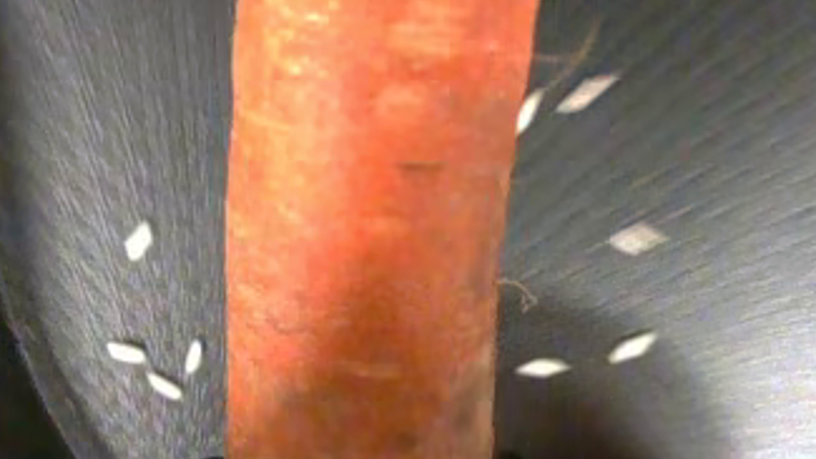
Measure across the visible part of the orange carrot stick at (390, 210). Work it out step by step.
True span ≈ 2.7 cm
Edges: (229, 199), (502, 218)
Span in the image = sqrt((502 - 229)^2 + (218 - 199)^2) = 274 px
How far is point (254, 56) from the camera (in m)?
0.078
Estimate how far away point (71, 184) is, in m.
0.147
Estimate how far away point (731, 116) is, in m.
0.138
